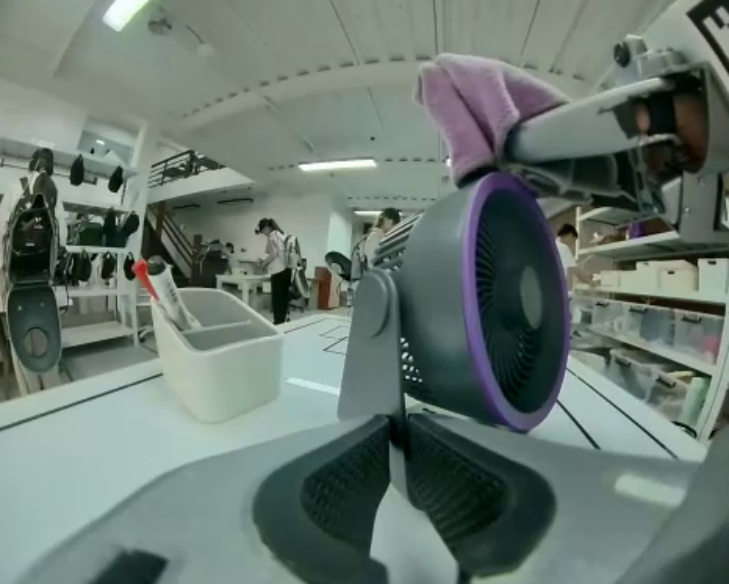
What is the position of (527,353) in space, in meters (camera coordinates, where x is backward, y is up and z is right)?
(-0.141, -0.044, 0.116)

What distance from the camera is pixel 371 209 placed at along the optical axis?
5376 millimetres

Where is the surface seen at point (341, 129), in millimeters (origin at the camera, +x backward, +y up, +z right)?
(-3039, 2330, -378)

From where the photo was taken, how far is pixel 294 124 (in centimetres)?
295.8

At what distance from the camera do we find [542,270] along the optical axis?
0.153m

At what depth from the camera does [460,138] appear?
0.132 meters

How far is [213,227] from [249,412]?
6.441 meters

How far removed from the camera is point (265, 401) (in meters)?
0.207

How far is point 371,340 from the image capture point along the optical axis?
11.6 centimetres

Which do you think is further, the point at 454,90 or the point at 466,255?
the point at 454,90

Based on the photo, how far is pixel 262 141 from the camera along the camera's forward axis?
3.404 metres

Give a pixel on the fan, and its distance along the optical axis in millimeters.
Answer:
(499, 296), 124 millimeters

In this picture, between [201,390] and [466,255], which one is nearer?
[466,255]

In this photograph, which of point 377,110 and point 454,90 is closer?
point 454,90

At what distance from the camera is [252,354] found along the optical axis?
189 millimetres

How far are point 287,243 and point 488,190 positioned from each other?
3497mm

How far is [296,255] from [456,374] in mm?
3526

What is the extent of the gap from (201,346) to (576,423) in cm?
37.2
